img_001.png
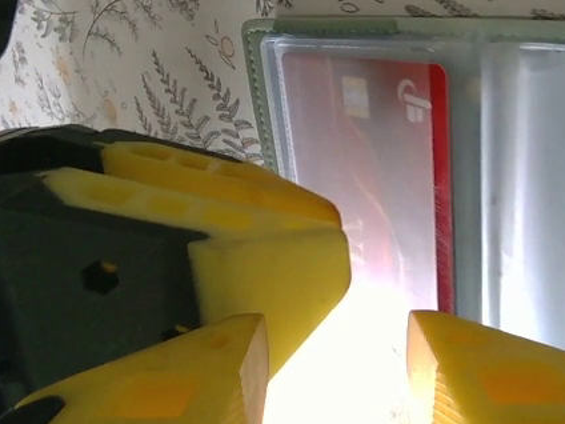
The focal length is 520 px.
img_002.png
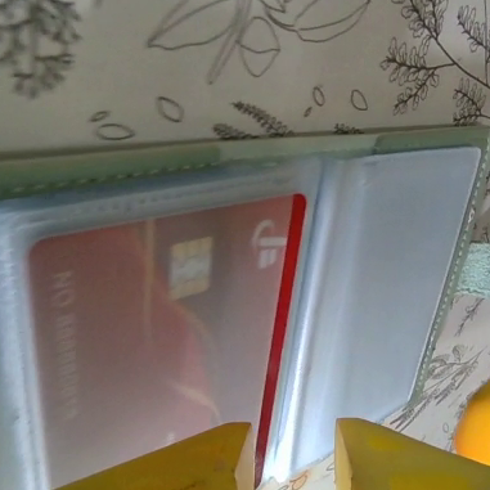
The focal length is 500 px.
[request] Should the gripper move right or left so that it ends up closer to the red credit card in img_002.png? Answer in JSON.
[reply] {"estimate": "left"}
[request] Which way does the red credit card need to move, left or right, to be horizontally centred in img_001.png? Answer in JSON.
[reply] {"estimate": "left"}
